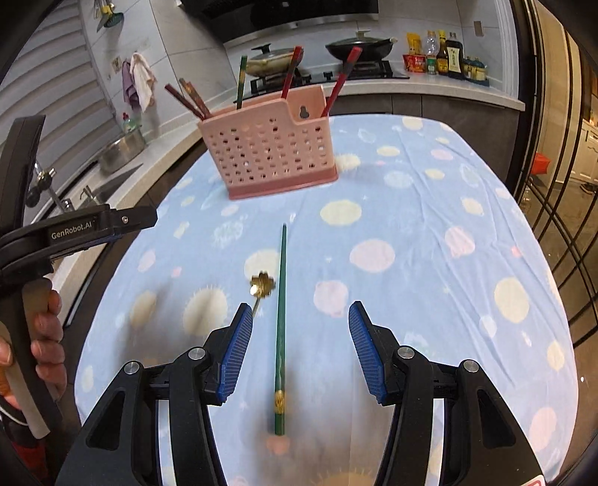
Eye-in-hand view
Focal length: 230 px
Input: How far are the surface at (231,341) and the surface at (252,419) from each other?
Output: 0.128 m.
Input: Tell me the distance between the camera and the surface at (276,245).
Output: 0.281 m.
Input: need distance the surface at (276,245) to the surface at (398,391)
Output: 0.234 m.
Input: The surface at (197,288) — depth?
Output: 0.263 m.
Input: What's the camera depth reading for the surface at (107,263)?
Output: 0.379 m.
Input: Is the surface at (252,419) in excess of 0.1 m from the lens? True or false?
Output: True.
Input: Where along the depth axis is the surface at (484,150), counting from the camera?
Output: 0.708 m.
